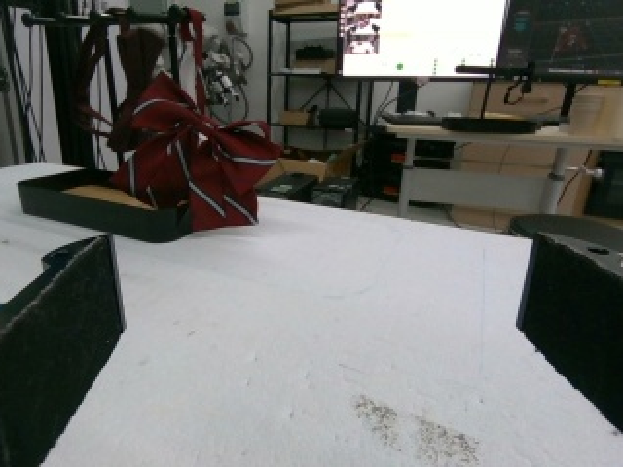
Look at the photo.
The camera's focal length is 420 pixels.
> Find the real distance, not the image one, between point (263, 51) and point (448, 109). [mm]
About 1456 mm
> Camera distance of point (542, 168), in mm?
About 2278 mm
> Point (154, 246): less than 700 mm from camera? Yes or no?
Yes
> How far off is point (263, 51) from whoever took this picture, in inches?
About 128.5 in
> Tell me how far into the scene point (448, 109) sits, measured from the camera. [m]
About 2.949 m
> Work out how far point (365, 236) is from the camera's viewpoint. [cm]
About 40.0 cm
